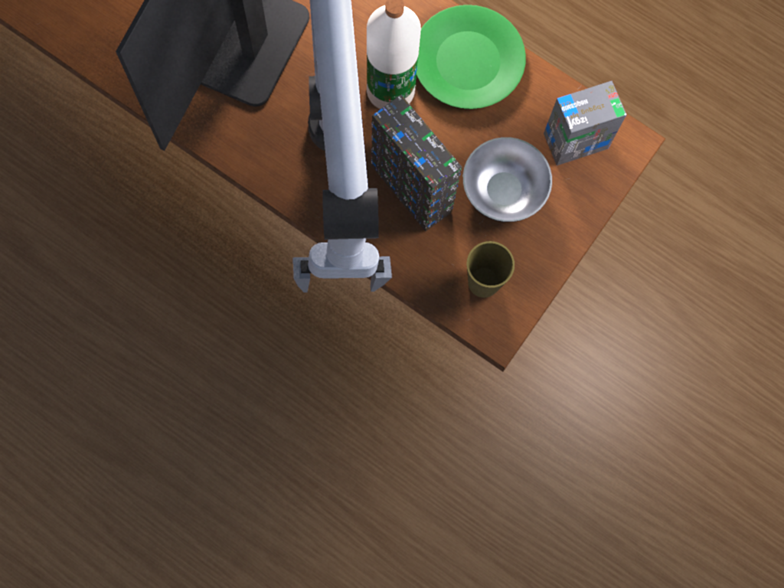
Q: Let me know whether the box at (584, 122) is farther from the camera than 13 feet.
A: No
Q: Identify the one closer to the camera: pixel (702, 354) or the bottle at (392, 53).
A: The bottle at (392, 53)
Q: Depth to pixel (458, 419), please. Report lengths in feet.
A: About 9.0 feet
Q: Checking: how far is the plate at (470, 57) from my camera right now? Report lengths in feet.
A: About 7.0 feet
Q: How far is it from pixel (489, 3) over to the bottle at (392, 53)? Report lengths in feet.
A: About 4.0 feet
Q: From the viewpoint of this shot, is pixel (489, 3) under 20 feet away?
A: Yes
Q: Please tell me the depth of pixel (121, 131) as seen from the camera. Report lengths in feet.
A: About 9.5 feet
